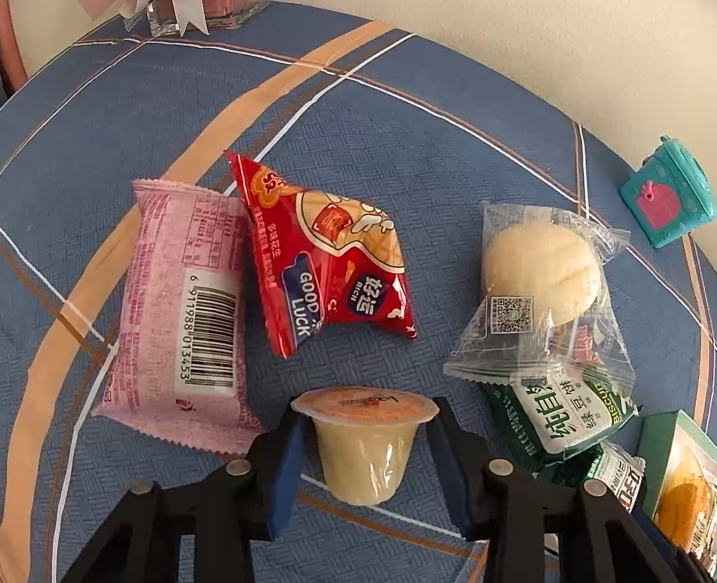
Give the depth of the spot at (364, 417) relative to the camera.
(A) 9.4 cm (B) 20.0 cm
A
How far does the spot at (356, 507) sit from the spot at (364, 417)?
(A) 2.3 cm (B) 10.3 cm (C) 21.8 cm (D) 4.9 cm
D
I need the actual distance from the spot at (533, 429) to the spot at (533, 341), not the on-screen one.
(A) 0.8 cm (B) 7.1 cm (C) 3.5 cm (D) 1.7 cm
C
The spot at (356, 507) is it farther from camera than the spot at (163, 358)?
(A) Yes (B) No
A
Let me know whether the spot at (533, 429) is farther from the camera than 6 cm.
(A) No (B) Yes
B
